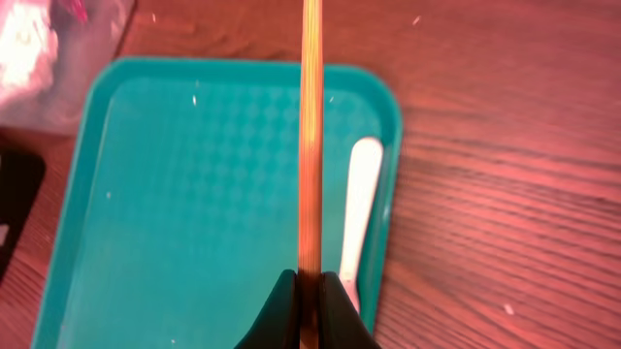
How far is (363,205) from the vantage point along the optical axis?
227mm

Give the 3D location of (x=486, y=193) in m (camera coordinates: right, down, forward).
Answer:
(0.121, 0.014, 0.212)

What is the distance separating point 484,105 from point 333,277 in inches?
7.57

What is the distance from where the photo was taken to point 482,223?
21.0 centimetres

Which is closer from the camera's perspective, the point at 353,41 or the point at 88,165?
the point at 353,41

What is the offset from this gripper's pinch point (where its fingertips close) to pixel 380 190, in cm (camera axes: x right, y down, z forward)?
(5.2, -2.3, 12.9)

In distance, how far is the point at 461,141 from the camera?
0.220m

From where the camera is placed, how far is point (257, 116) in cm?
26.8

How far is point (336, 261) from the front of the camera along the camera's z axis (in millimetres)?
234

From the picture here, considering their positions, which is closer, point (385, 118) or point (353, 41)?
point (385, 118)

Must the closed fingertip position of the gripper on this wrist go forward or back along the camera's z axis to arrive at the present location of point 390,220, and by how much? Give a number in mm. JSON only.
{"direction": "forward", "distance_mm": 133}

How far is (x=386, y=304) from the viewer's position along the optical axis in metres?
0.222

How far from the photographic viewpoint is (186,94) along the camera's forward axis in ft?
0.960

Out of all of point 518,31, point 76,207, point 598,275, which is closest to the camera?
point 598,275

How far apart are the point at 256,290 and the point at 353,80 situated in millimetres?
180

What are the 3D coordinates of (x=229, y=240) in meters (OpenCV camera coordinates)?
(-0.065, 0.056, 0.263)

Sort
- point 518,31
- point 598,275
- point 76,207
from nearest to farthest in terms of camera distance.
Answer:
point 598,275 < point 518,31 < point 76,207

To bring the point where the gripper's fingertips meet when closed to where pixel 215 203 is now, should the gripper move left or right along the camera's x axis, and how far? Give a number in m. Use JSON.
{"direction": "left", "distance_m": 0.079}

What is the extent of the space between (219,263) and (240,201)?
0.055 metres

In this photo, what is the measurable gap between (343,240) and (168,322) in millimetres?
171

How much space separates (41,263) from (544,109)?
47.3cm

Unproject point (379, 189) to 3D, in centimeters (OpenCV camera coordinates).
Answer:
(5.1, 1.1, 22.4)

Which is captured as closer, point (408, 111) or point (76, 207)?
point (408, 111)

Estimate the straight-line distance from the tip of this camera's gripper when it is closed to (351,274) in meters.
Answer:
0.137

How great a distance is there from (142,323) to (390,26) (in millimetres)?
329

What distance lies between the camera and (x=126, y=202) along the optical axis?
0.300 meters

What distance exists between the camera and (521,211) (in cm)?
20.5
